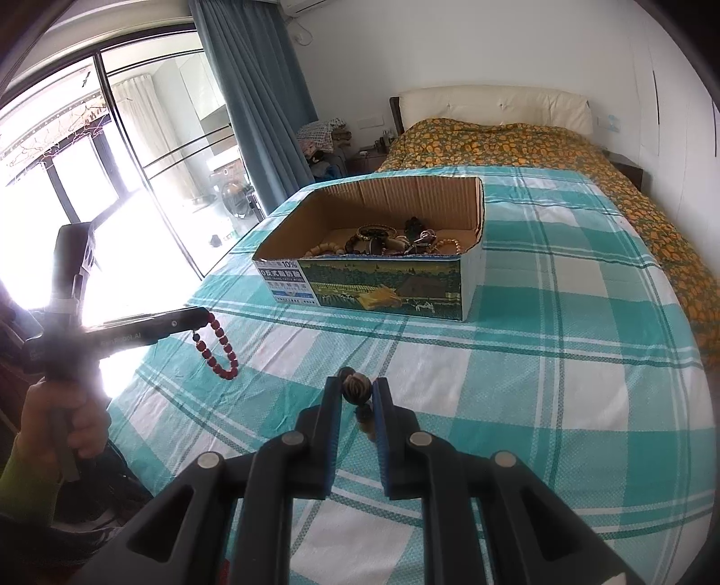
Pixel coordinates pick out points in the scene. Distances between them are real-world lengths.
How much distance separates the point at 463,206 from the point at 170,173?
10.693ft

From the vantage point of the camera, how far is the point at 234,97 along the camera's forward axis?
1.296m

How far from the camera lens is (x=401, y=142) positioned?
1856mm

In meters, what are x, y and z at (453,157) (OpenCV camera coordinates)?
(0.655, -1.023, 1.552)

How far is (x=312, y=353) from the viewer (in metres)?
0.314

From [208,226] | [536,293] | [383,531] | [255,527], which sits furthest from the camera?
[208,226]

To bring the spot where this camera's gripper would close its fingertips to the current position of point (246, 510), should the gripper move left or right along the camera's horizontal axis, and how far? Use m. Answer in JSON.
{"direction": "left", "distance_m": 0.026}

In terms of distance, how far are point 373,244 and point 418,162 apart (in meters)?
1.578

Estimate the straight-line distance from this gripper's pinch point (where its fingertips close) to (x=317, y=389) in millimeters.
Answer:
157

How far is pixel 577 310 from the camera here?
0.789 ft

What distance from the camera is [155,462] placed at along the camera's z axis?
24.3 cm

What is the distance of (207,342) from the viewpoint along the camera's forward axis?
0.385 meters

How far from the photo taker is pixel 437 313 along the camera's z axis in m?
0.290

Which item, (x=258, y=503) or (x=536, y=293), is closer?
(x=258, y=503)

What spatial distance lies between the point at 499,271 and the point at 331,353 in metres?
0.236

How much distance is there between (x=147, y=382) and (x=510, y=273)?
0.574 metres

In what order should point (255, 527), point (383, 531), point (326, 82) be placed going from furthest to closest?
point (326, 82)
point (383, 531)
point (255, 527)

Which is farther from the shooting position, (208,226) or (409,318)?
(208,226)

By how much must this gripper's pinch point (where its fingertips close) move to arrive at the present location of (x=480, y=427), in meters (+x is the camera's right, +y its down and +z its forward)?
(0.104, 0.060, 0.070)

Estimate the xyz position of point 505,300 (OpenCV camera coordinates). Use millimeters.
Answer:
(173, -12, 286)

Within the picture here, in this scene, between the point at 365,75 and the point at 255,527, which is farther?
the point at 365,75

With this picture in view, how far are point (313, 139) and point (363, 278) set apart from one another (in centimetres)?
229.3

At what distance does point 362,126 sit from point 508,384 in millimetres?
2694

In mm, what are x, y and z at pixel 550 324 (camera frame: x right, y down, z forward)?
(209, 14, 243)

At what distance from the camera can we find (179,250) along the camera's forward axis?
1.507 m

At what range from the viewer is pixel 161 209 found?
4.276 feet

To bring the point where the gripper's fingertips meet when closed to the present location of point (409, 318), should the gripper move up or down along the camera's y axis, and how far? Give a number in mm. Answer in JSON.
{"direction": "up", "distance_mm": 29}
